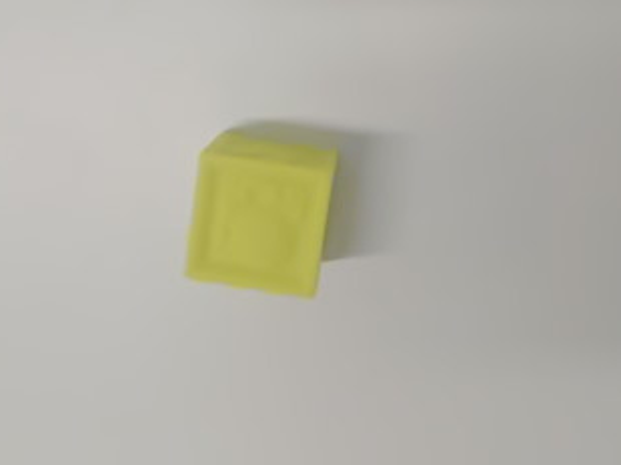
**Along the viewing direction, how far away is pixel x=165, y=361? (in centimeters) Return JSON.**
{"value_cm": 48.5}

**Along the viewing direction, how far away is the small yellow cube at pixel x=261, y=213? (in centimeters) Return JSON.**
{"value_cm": 41.6}

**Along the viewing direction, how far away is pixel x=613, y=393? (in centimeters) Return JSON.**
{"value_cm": 47.0}

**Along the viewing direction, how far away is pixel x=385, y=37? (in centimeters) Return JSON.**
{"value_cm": 43.9}

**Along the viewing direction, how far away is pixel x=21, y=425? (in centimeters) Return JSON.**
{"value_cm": 49.7}

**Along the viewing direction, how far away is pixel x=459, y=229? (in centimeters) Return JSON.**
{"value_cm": 45.8}

